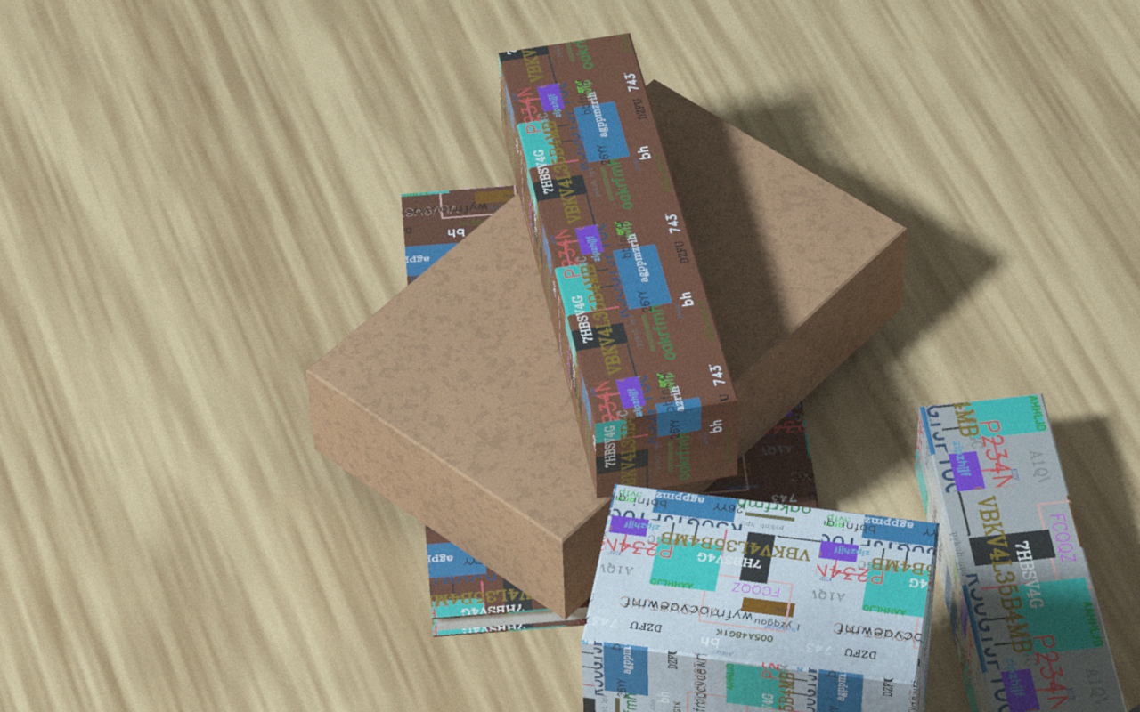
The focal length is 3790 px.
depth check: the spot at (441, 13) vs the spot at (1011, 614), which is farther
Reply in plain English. Between the spot at (441, 13) and the spot at (1011, 614), the greater distance from the camera belongs to the spot at (441, 13).
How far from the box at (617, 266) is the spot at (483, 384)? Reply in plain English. The distance from the spot at (483, 384) to the box at (617, 266) is 0.06 meters.
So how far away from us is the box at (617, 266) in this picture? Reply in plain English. The picture puts the box at (617, 266) at a depth of 1.29 meters.
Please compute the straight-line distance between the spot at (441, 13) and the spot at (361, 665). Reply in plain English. Taking depth into account, the spot at (441, 13) and the spot at (361, 665) are 0.32 meters apart.
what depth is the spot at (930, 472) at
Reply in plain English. The picture puts the spot at (930, 472) at a depth of 1.32 meters.
